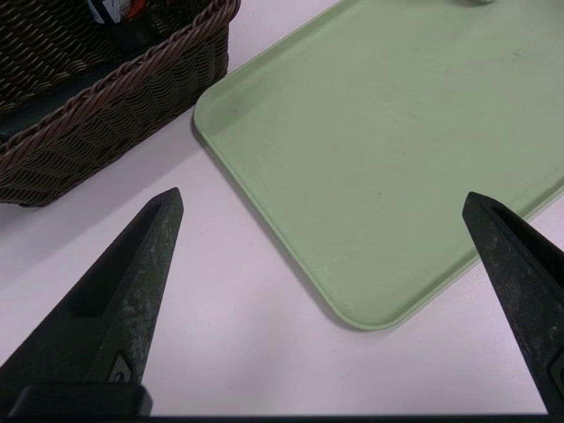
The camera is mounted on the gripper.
Give me the range from the camera to pixel 358,177.
A. 202 mm
B. 317 mm
B. 317 mm
Do you think pixel 389,304 or pixel 35,39 is closer to the camera?
A. pixel 389,304
B. pixel 35,39
A. pixel 389,304
Depth check: is pixel 32,343 in front of pixel 418,180 from the camera's point of view?
A. Yes
B. No
A. Yes
How far off is pixel 456,248 from whoever took this picture?
A. 473 mm
B. 795 mm
C. 281 mm
C. 281 mm
Depth estimate for pixel 514,173, please.
A. 294 mm
B. 147 mm
A. 294 mm
Say how far pixel 35,39 is from pixel 389,304.
A. 414 mm
B. 211 mm
C. 810 mm
A. 414 mm
Quick check: how far is pixel 514,173 from pixel 32,343?
A. 632 mm
B. 327 mm
B. 327 mm
